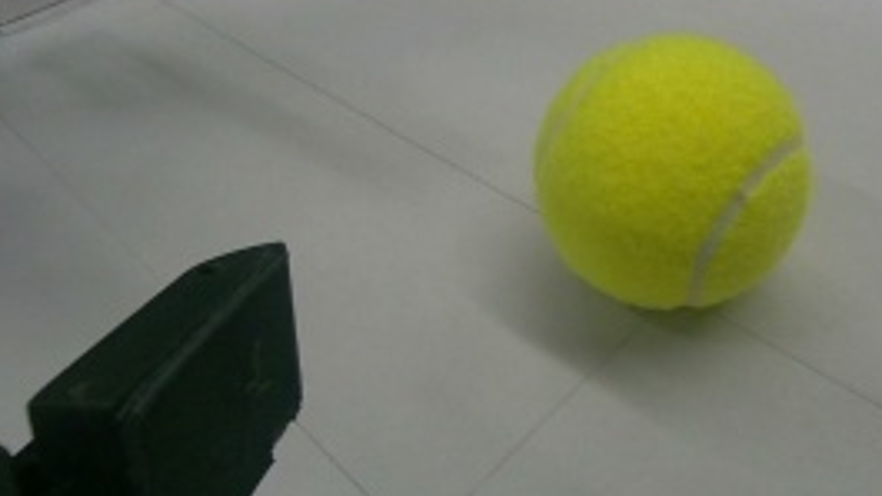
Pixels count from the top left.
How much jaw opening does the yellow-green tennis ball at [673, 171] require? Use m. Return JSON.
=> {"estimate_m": 0.061}
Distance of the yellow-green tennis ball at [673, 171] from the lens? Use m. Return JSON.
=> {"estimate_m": 0.150}
